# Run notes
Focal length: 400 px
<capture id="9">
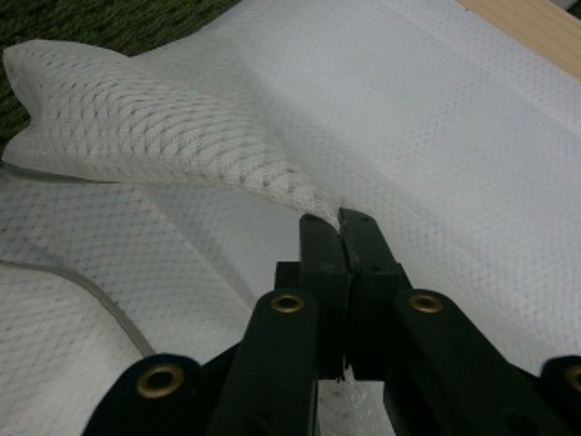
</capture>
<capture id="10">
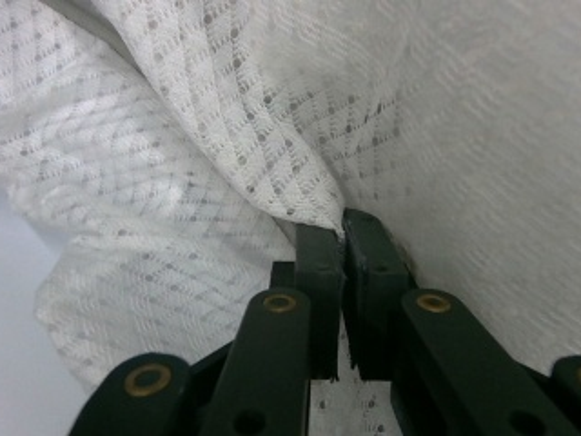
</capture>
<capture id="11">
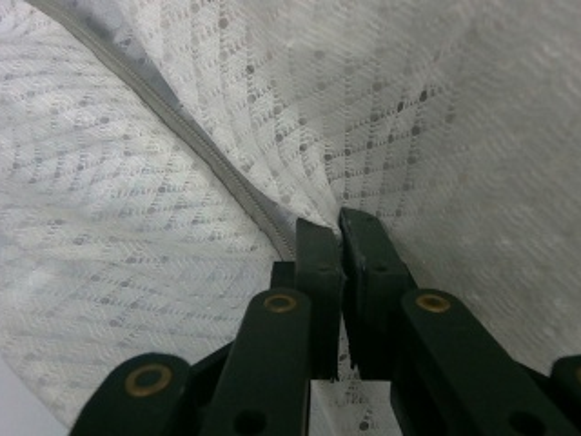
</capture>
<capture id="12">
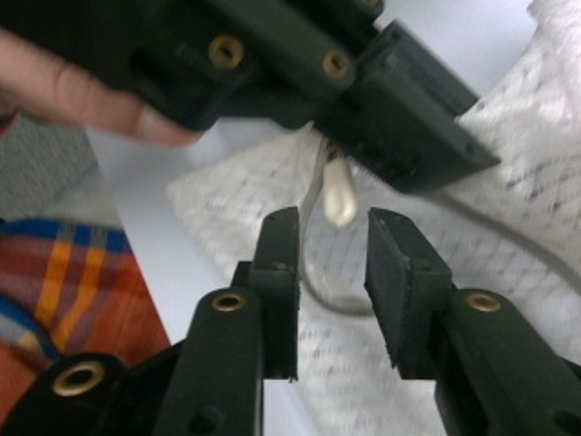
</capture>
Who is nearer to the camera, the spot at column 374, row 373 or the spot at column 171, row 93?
The spot at column 171, row 93, it seems.

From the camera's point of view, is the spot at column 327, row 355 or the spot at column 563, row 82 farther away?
The spot at column 327, row 355 is further.

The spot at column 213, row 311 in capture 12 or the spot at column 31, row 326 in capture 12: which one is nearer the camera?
Closer: the spot at column 213, row 311 in capture 12

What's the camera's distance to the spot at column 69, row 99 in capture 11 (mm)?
Looks like 106 mm.

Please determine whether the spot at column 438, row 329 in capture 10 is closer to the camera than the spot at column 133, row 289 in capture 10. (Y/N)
Y

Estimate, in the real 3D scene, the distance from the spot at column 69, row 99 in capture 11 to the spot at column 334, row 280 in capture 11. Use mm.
I'd say 85 mm.

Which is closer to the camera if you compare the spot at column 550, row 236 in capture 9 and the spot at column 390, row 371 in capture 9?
It looks like the spot at column 390, row 371 in capture 9 is nearer.

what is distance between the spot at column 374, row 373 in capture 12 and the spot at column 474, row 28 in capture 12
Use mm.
I get 142 mm.

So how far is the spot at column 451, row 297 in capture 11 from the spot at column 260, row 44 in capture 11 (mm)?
Estimated: 71 mm.

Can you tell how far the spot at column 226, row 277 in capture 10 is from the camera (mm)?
Approximately 110 mm.

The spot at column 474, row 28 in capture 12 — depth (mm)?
That's 159 mm.

